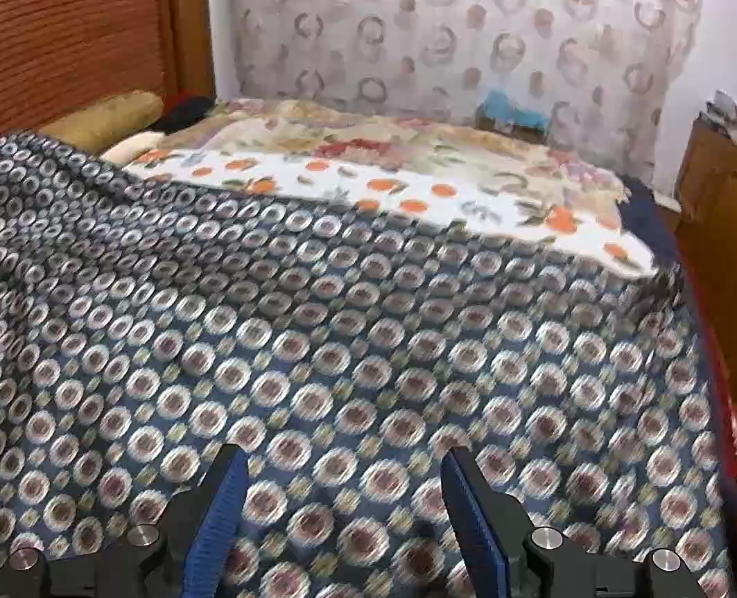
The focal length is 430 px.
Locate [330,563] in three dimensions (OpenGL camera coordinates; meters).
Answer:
(-0.011, -0.085, -0.119)

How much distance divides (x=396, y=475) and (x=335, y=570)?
0.137ft

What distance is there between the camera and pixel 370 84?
1914mm

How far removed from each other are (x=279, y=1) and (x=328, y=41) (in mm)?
345

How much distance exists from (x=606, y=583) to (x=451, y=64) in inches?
81.61

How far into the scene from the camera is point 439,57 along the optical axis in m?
1.742

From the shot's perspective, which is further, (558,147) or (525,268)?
(558,147)

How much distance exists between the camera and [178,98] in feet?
3.966

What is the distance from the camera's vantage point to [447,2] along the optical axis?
1567 mm

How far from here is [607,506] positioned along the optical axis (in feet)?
0.427

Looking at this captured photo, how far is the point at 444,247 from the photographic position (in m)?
0.254

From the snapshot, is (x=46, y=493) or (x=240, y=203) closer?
(x=46, y=493)

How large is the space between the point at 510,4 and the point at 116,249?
6.429 ft

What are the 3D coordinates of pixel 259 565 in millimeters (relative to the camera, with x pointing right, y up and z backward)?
(-35, -87, -117)

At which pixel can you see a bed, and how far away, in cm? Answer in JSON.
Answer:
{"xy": [411, 152], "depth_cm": 114.8}

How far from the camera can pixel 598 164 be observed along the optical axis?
1755 mm

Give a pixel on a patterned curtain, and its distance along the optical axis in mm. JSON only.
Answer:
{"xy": [466, 16], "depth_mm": 1591}

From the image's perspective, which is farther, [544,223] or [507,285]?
[544,223]

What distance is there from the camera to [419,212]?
311mm
